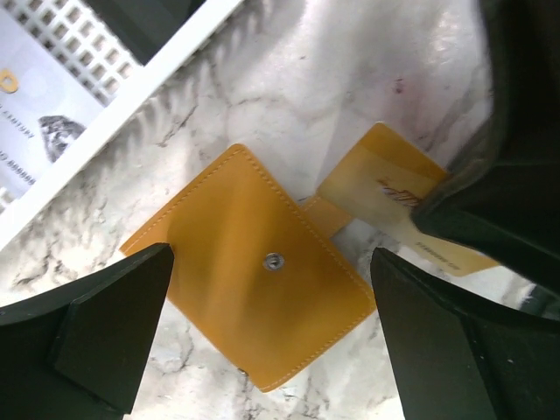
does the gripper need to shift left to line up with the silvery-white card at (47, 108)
Yes
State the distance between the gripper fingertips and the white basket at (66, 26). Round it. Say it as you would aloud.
Fourteen centimetres
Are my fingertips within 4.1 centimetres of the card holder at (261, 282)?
Yes
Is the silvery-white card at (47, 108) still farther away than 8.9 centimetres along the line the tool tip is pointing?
No
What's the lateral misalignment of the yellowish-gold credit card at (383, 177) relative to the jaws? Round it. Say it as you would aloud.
Right: five centimetres
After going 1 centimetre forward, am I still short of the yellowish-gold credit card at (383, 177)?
Yes
